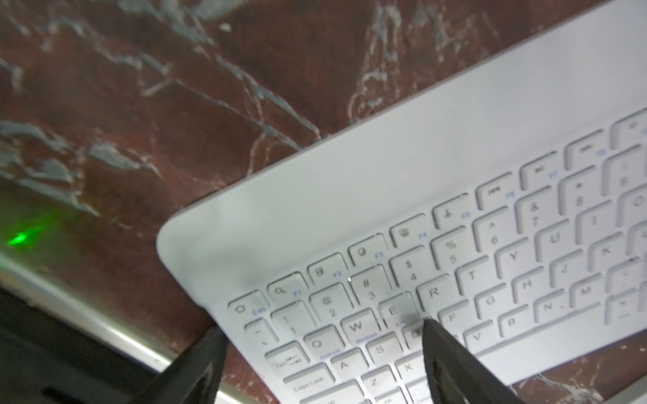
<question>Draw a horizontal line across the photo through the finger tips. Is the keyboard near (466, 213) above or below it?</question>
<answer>Above</answer>
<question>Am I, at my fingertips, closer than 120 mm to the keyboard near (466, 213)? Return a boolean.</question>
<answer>True</answer>
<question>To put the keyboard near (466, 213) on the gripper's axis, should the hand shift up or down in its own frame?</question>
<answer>Up</answer>
